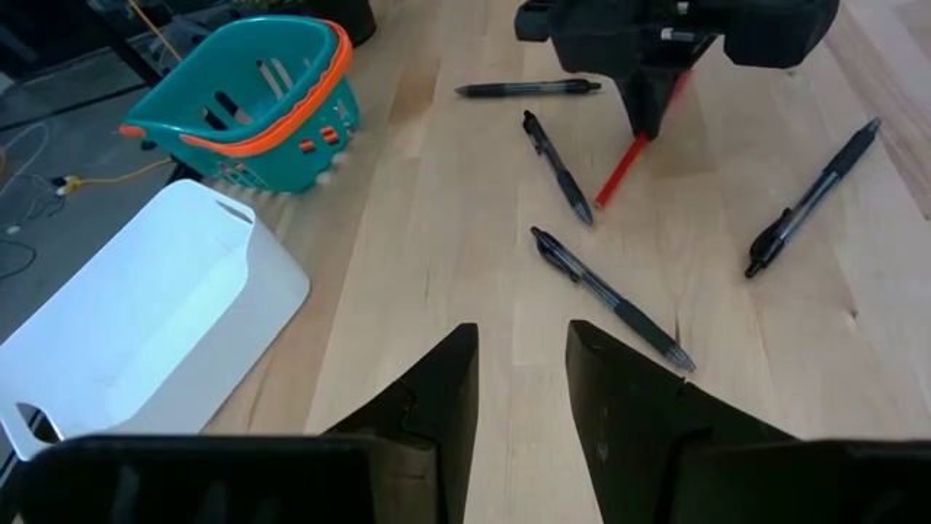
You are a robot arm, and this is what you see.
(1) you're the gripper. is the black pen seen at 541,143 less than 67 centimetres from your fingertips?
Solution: Yes
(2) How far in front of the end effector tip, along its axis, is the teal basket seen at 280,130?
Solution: About 30.4 centimetres
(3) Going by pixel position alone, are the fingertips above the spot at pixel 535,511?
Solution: Yes
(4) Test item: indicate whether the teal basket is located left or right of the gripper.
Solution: Left
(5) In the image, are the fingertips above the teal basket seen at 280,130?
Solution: No
